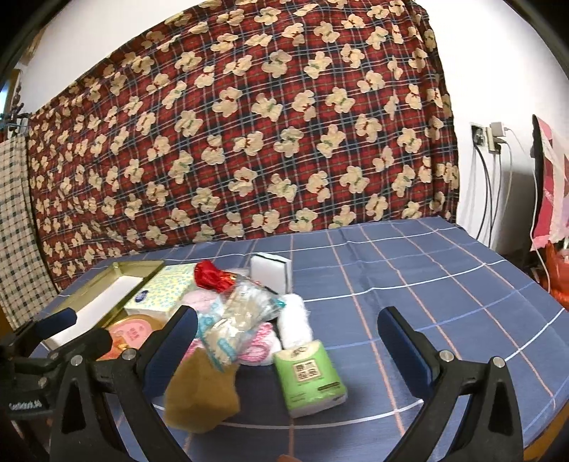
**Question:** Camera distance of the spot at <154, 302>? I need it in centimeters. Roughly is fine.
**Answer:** About 24 centimeters from the camera.

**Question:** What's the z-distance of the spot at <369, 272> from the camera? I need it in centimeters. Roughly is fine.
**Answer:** 34 centimeters or so.

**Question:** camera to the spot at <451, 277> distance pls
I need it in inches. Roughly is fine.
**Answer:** The camera is 11 inches from the spot at <451, 277>.

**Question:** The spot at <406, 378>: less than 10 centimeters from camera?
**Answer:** Yes.

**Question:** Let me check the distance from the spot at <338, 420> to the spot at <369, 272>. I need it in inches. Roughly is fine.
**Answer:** It's about 10 inches.

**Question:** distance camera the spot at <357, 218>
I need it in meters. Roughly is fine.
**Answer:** 0.56 meters.

